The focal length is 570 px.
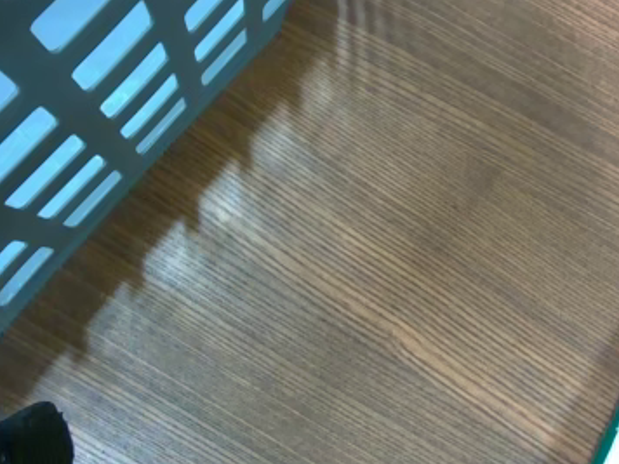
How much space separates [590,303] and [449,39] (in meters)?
0.148

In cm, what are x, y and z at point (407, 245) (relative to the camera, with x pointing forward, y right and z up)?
(26.1, 4.6, -0.6)

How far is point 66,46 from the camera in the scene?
135 millimetres

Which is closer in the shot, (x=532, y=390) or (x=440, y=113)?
(x=532, y=390)

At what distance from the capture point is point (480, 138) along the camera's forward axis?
0.270 m

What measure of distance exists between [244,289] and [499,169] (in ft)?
0.441

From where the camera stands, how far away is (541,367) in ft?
0.816

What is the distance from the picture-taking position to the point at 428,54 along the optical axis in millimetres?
280

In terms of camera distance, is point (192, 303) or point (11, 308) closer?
point (11, 308)

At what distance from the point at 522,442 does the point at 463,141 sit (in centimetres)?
14.3

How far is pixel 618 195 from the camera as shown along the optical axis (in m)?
0.263

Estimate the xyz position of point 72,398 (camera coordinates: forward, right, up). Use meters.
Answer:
(0.253, -0.101, -0.072)

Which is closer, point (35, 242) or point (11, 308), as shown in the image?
point (35, 242)

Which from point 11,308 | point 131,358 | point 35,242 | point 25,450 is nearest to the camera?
point 25,450

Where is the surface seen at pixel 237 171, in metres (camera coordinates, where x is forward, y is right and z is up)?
(0.270, -0.033, 0.029)

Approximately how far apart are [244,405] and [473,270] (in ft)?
0.394

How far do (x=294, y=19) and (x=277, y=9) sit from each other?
4.2 cm

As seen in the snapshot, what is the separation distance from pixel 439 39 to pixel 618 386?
0.189 metres

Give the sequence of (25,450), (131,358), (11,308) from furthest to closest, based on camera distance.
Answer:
(131,358) → (11,308) → (25,450)

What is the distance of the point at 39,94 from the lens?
0.140 meters

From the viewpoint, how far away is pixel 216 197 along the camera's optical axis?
26.8cm

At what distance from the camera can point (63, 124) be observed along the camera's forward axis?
6.24 inches

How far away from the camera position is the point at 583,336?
0.251 m
